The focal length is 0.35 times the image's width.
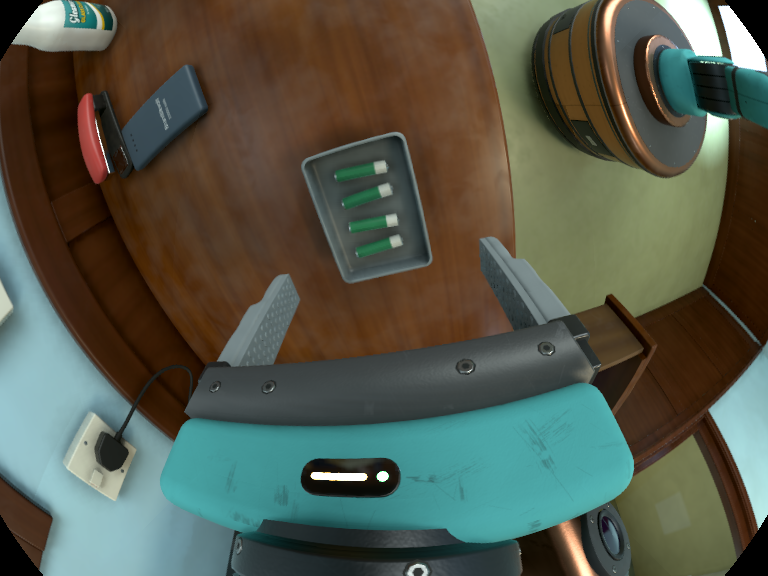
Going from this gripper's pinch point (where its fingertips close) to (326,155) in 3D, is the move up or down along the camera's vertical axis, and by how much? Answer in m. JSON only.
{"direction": "up", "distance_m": 0.100}

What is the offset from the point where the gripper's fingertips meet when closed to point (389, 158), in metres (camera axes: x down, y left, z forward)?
(-0.098, -0.005, 0.054)

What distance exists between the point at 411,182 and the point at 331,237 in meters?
0.08

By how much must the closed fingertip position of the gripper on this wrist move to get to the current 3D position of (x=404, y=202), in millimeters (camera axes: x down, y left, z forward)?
(-65, -18, 75)

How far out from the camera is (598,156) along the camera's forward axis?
0.67 m

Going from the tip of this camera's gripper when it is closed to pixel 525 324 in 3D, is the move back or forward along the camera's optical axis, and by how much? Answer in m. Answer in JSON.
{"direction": "back", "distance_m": 0.062}

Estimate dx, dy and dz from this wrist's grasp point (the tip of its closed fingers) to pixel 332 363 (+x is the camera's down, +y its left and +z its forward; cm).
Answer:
(3.0, 1.3, -8.5)

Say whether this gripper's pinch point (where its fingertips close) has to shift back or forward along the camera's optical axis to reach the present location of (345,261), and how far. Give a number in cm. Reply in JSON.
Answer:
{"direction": "forward", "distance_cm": 10.5}

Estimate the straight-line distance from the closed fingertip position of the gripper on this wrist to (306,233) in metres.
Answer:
0.16

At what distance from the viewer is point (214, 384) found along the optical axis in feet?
0.22

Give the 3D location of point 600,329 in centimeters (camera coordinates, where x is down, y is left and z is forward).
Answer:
(8.1, -42.4, 40.3)

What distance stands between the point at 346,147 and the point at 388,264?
0.380ft

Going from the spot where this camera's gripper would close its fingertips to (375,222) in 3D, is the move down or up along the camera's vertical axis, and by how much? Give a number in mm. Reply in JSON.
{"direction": "up", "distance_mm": 46}

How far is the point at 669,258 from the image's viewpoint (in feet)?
3.34

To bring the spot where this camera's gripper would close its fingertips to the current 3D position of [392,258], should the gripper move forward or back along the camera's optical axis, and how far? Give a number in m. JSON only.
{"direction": "forward", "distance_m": 0.105}

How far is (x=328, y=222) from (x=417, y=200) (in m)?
0.08

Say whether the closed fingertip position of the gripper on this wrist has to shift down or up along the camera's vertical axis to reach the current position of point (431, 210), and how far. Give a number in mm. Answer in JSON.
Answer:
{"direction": "up", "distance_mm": 70}

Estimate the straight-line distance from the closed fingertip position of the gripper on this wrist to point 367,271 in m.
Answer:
0.10

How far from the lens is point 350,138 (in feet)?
0.75

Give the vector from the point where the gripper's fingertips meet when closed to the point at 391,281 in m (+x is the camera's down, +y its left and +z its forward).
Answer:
(0.002, -0.009, 0.163)
